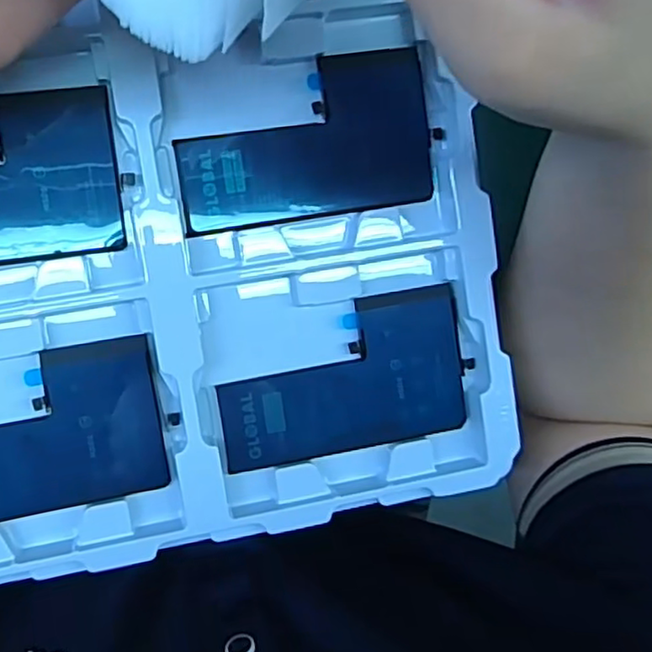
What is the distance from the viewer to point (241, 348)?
0.28m

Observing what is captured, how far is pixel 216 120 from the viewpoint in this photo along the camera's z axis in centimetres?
26.3

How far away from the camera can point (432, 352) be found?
0.30 meters

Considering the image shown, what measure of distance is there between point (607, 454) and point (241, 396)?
16.6 centimetres

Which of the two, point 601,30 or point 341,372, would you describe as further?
point 341,372

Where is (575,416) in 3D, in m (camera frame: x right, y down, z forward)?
(0.118, 0.044, 0.337)

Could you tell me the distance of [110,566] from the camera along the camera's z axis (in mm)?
256

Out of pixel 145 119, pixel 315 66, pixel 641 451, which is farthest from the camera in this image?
pixel 641 451

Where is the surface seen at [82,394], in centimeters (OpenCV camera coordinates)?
(-9.9, 2.8, 25.3)

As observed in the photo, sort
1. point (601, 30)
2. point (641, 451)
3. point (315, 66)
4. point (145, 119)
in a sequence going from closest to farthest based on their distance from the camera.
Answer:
point (601, 30), point (145, 119), point (315, 66), point (641, 451)

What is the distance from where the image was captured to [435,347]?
297mm

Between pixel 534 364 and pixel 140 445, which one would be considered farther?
pixel 534 364

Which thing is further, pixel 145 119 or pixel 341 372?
pixel 341 372

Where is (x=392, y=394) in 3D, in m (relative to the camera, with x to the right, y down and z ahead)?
(0.028, 0.030, 0.292)

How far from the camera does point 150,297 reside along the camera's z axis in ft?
0.83

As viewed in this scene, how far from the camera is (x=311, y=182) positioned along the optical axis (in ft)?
0.91

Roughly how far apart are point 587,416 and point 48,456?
0.816 feet

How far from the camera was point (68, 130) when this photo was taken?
9.64 inches

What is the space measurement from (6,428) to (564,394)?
25.2 cm

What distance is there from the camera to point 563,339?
0.987 ft

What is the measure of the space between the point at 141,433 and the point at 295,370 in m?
0.07

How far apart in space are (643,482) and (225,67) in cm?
24.7

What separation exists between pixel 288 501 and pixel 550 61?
0.637 ft
